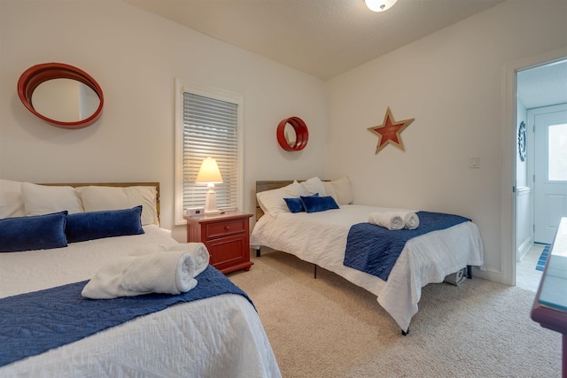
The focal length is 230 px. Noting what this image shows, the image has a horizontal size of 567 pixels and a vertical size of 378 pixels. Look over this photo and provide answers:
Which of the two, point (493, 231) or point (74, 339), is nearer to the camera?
point (74, 339)

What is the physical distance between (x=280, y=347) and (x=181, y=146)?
217 centimetres

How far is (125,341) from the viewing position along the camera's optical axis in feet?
2.19

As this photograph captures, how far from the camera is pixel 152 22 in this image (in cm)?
244

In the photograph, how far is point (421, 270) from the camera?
1694 millimetres

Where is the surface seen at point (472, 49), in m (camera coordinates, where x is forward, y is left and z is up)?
(2.48, -2.01, 1.49)

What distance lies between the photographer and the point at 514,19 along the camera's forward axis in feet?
7.29

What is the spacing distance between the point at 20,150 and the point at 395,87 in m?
3.94

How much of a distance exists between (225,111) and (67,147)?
1.60 metres

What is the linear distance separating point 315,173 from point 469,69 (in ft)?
7.58

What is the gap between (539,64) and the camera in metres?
2.09

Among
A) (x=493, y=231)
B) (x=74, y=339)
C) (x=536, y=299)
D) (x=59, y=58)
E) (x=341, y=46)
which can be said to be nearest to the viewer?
(x=536, y=299)

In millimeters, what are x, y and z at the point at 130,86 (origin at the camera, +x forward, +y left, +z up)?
(2324, 1524, 1025)

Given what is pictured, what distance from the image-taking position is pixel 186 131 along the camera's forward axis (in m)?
2.68

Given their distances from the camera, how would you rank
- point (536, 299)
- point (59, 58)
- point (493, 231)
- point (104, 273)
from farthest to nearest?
point (493, 231)
point (59, 58)
point (104, 273)
point (536, 299)

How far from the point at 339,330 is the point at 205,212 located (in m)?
1.79

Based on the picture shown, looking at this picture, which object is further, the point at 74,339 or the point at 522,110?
the point at 522,110

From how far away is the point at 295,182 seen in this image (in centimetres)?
326

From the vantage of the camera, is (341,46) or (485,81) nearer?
(485,81)

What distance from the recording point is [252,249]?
3.24m

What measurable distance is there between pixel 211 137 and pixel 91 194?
1.36 meters

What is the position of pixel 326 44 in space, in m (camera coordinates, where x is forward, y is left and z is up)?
(2.96, -0.55, 1.83)

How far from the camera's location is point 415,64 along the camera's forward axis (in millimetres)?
2912
